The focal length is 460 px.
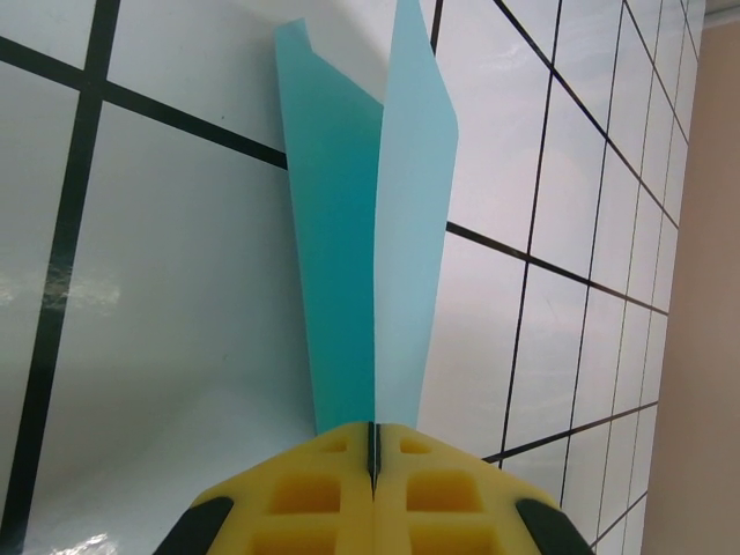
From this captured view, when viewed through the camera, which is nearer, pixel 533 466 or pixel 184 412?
pixel 184 412

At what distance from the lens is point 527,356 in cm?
24.2

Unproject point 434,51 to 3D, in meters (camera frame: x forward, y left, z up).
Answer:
(0.163, -0.024, 0.082)

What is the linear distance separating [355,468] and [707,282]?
620 millimetres

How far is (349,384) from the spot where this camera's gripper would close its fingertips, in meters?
0.032

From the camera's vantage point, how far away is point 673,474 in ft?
1.791

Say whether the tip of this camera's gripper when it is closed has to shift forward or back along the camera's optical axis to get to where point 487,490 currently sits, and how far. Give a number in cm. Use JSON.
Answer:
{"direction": "back", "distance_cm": 2.8}

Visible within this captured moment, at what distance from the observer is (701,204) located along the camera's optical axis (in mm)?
548

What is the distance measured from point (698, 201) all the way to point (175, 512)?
647mm

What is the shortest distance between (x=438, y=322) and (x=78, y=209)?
0.127 meters

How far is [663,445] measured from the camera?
55.3 centimetres

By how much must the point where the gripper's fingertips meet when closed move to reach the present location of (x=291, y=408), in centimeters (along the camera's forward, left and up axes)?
(3.5, 2.3, -0.2)

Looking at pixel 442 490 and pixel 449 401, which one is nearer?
pixel 442 490

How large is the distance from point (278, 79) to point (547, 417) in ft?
0.790

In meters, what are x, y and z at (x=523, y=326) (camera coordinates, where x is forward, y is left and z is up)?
(0.234, -0.080, -0.024)

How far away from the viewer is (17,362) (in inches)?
3.20

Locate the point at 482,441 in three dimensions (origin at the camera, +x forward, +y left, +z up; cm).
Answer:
(21.2, -5.3, -7.5)

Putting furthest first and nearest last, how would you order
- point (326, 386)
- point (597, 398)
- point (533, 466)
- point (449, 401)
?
point (597, 398) → point (533, 466) → point (449, 401) → point (326, 386)

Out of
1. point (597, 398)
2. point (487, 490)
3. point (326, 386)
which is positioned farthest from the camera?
point (597, 398)

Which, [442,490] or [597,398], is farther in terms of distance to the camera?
[597,398]

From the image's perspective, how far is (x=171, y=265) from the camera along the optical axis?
100 millimetres

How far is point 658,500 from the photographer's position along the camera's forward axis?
55.2cm

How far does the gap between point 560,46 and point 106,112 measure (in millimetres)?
236

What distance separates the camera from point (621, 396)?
392 mm

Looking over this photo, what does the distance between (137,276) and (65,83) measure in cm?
3.8

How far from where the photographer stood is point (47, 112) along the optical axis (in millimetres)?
82

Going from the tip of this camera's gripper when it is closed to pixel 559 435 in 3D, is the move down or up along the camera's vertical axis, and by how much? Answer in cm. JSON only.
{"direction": "down", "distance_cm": 6.4}
